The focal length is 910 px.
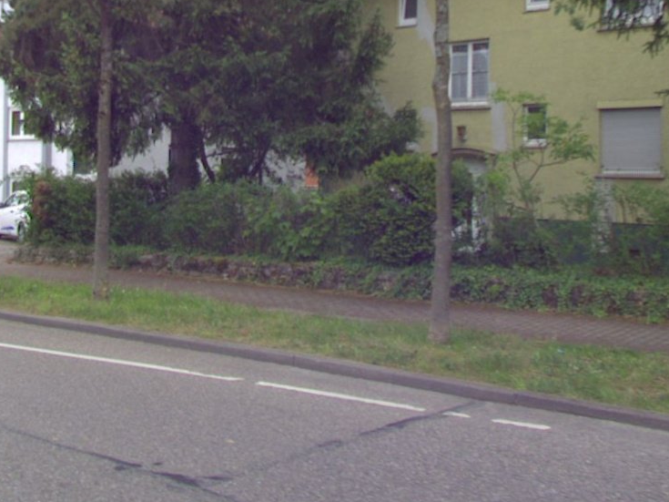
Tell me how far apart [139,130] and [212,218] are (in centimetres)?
188

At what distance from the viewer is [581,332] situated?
32.0 ft

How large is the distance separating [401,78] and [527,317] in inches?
458

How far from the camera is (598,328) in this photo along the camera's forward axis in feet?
32.8

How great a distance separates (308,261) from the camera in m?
13.5

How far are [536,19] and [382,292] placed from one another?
373 inches

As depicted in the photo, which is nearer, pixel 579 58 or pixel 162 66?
pixel 162 66

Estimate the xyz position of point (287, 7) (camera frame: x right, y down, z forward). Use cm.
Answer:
(-84, -423, 1604)

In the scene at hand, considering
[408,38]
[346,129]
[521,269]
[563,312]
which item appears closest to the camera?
[563,312]

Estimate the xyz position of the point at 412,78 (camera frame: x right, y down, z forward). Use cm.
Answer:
(177, -386, 2114)

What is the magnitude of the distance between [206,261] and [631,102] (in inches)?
363

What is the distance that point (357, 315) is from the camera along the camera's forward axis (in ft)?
36.0

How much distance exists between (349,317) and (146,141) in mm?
5826

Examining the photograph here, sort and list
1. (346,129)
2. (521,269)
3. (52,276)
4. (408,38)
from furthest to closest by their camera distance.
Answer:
(408,38) → (346,129) → (52,276) → (521,269)

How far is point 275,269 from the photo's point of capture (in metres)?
13.5

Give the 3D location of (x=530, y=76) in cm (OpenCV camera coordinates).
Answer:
(402, -357, 1958)

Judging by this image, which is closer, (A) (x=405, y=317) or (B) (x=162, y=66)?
(A) (x=405, y=317)

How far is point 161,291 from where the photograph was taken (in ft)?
42.6

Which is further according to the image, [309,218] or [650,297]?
[309,218]

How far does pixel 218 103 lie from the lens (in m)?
15.5

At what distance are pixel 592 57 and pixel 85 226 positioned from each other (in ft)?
34.5

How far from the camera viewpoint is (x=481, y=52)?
2031 centimetres

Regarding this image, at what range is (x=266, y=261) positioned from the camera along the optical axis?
541 inches
